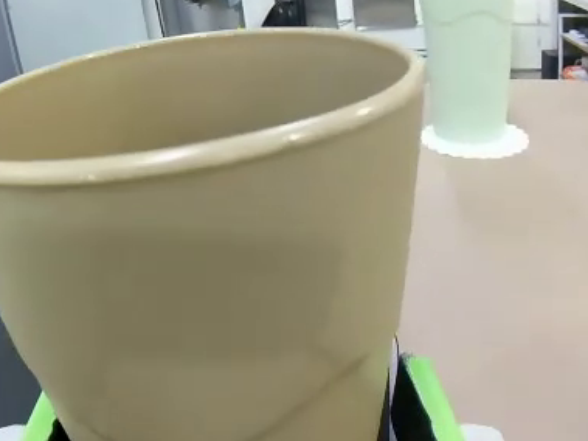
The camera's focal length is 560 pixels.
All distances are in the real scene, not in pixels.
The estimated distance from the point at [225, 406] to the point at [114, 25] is 4051 mm.
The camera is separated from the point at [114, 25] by 3665 mm.
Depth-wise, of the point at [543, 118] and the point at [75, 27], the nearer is the point at [543, 118].
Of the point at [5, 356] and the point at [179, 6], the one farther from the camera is the point at [179, 6].
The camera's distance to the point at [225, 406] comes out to 76 mm.
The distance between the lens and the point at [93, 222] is 59 mm.
